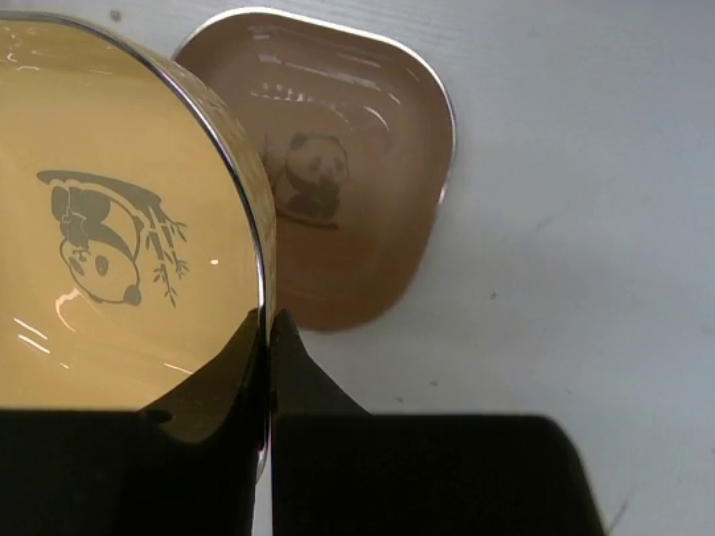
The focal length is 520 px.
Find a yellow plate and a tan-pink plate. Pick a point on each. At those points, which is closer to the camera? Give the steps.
Yellow plate: at (73, 214), depth: about 18.3 cm
Tan-pink plate: at (346, 112), depth: about 26.7 cm
Compare the depths: 18.3 < 26.7
Closer: yellow plate
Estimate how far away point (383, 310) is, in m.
0.292
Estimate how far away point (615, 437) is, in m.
0.287
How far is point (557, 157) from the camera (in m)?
0.257
